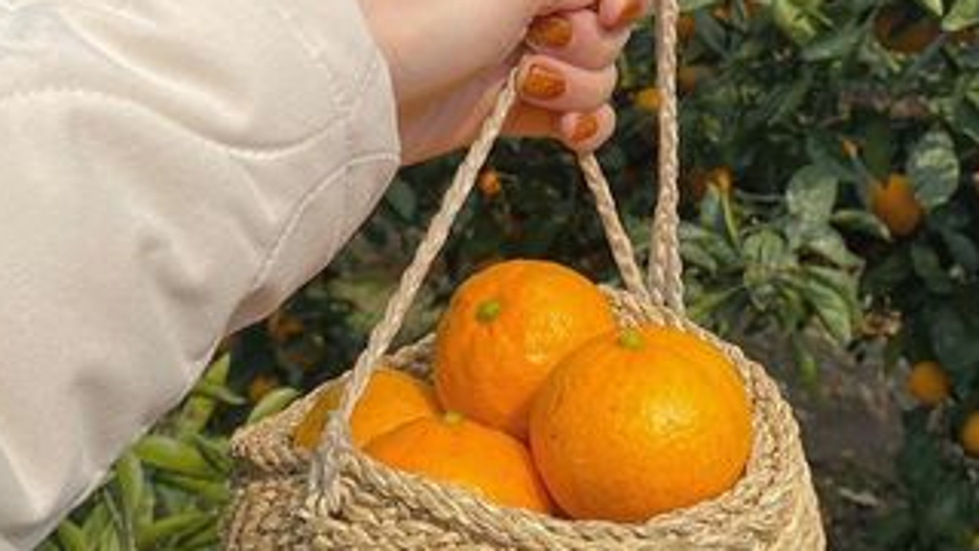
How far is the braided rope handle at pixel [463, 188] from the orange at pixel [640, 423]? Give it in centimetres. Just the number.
10.1
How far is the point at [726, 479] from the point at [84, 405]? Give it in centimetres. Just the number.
25.1
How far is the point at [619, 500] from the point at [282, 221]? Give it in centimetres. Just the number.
16.6
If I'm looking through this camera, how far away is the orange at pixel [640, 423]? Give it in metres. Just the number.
0.767
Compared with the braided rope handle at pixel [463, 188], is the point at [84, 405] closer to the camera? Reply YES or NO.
YES
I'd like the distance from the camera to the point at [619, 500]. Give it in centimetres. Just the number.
78.0
